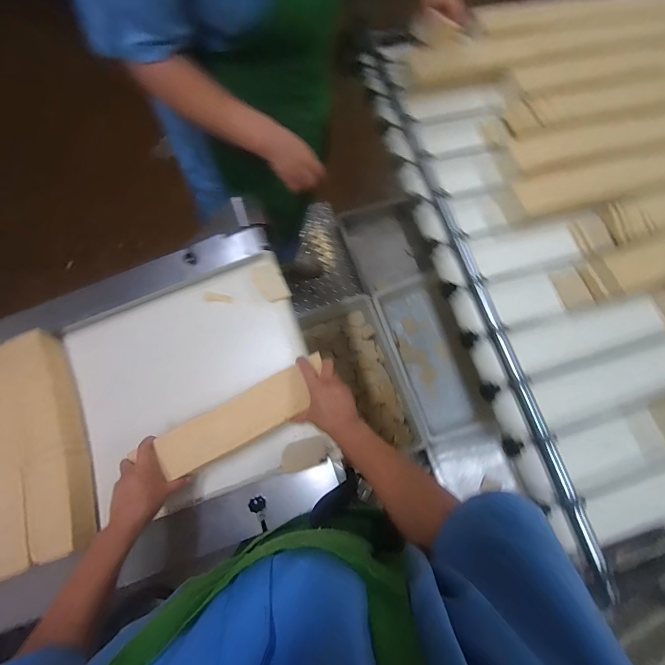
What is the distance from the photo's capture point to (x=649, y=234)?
637mm

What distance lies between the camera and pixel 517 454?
51.5 cm

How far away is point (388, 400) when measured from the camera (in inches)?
55.18

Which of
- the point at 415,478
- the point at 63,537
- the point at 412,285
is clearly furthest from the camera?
the point at 412,285

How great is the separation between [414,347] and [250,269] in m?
1.038

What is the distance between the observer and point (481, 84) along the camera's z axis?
0.762 m

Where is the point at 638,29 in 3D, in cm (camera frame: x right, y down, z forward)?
(70.8, -69.9, 78.7)

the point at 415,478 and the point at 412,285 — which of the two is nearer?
the point at 415,478

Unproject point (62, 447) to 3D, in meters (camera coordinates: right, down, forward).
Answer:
(-0.468, 0.200, 0.591)

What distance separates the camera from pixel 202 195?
0.828 metres

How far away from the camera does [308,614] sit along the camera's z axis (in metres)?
0.231

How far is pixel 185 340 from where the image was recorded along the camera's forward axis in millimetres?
658

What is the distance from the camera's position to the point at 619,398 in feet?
1.872

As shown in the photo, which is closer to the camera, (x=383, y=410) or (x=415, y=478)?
(x=415, y=478)

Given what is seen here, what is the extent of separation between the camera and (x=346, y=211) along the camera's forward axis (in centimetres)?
164.1

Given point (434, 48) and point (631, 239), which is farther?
point (434, 48)

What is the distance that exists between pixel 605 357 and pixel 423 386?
36.33 inches

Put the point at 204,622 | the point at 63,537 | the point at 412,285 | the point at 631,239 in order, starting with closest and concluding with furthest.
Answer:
the point at 204,622 < the point at 63,537 < the point at 631,239 < the point at 412,285

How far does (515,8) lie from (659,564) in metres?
1.135

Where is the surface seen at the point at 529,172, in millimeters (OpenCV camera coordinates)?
(388, -316, 672)

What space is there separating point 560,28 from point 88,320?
1.199 metres

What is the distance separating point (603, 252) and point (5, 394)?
1138 millimetres

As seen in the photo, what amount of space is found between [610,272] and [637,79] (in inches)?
18.57
